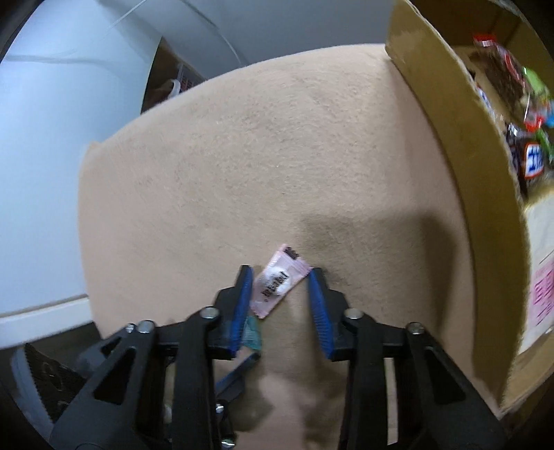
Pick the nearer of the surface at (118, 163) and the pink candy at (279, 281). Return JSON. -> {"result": "pink candy at (279, 281)"}
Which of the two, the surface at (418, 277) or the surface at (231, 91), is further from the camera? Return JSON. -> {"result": "surface at (231, 91)"}
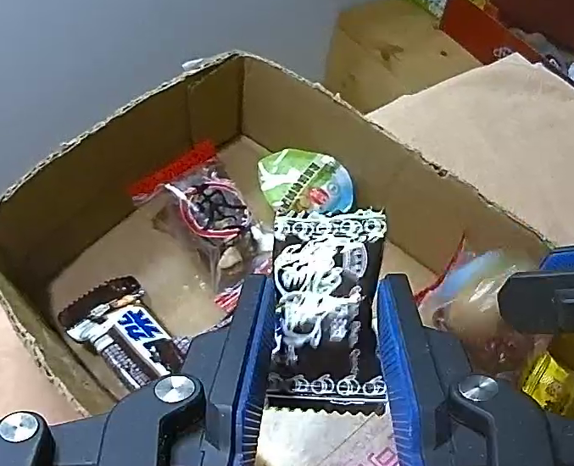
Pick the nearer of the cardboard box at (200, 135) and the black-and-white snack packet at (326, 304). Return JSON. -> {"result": "black-and-white snack packet"}
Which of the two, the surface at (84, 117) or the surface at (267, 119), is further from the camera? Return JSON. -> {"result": "surface at (84, 117)"}
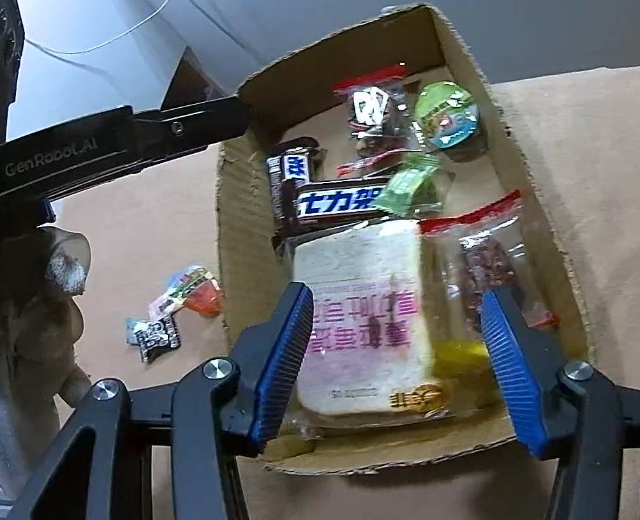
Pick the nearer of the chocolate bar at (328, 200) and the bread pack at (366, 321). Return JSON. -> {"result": "bread pack"}
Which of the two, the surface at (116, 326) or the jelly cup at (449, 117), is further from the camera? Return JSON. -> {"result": "surface at (116, 326)"}
